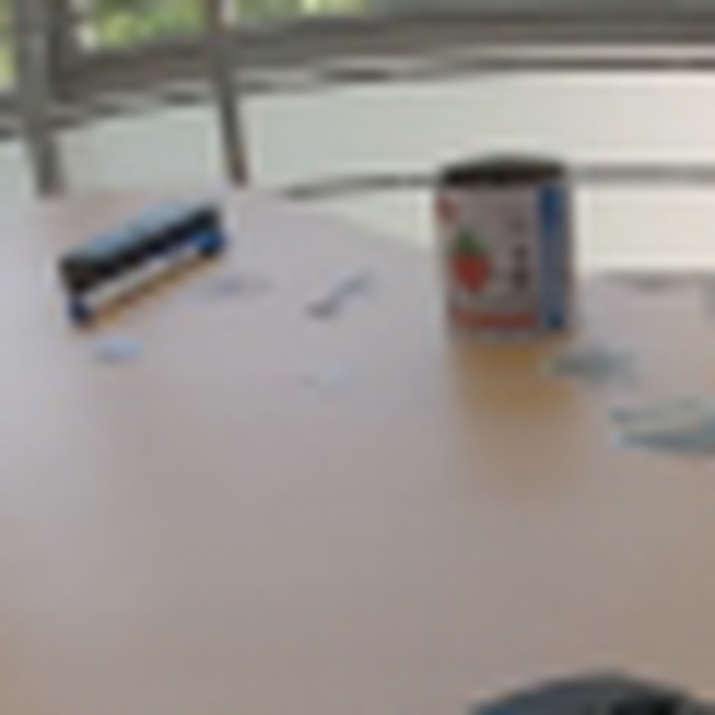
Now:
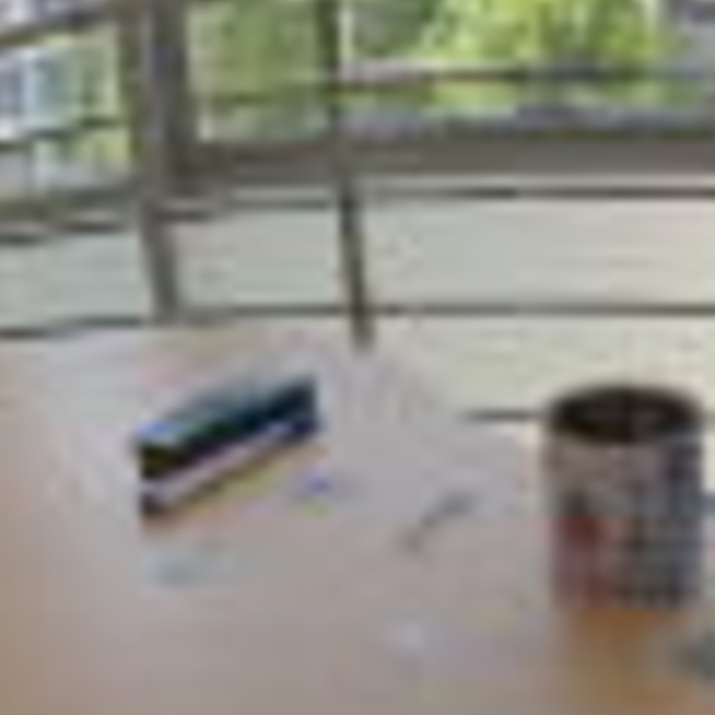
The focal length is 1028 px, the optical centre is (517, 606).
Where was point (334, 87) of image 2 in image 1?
out of view
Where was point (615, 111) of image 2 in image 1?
[483, 0]
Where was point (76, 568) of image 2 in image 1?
[12, 367]
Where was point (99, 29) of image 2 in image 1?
out of view
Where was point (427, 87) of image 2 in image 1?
out of view
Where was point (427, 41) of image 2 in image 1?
out of view
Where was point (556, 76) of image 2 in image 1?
out of view
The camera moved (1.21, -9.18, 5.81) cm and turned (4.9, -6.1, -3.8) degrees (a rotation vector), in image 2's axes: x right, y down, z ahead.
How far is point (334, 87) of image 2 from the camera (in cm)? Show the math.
Match in image 1: out of view, so can't triangulate
Estimated depth ≈ 156.6 cm
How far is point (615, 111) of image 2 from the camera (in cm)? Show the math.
Match in image 1: (483, 0)
Lens distortion: too large to triangulate
Estimated depth ≈ 158.0 cm
